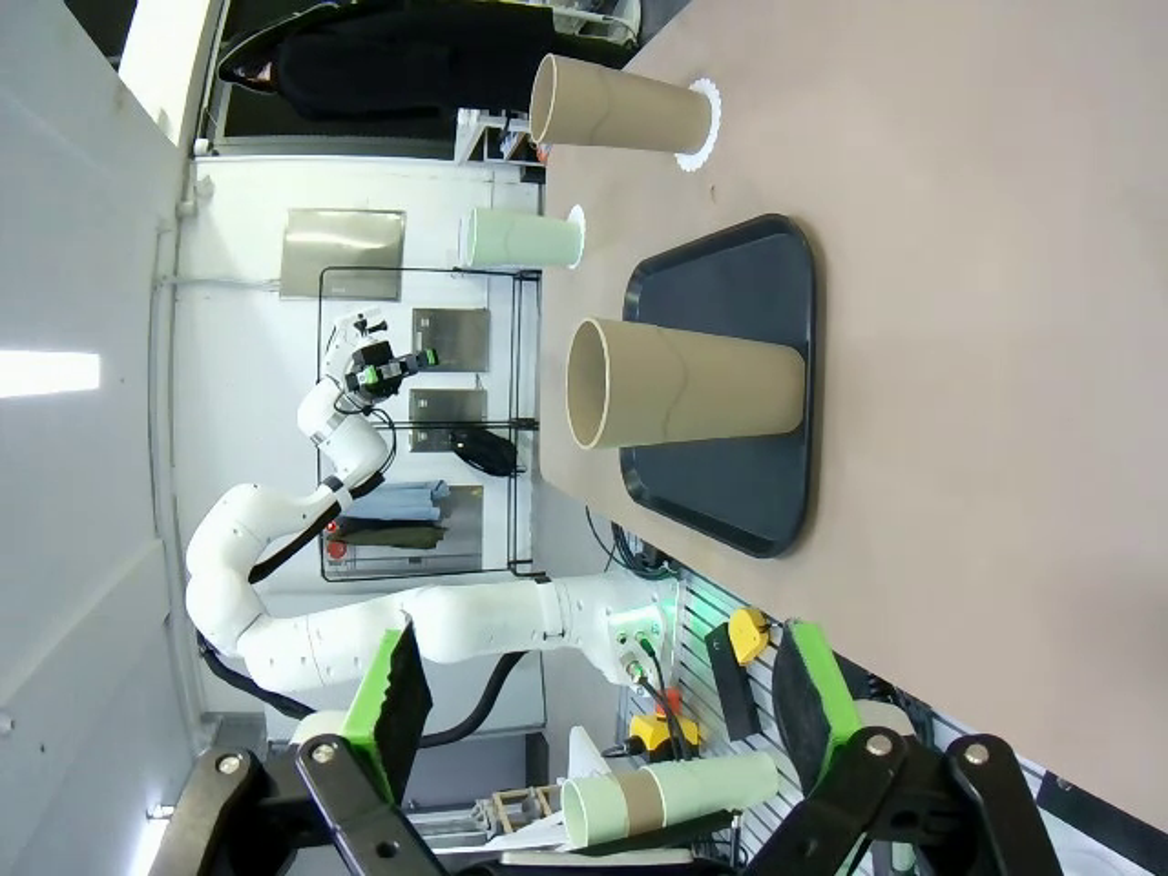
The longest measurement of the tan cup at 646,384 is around 16.8 cm.
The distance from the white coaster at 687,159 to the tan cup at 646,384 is 33.6 cm.
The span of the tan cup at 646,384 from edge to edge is 7.1 cm.
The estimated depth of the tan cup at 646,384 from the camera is 39.7 cm.
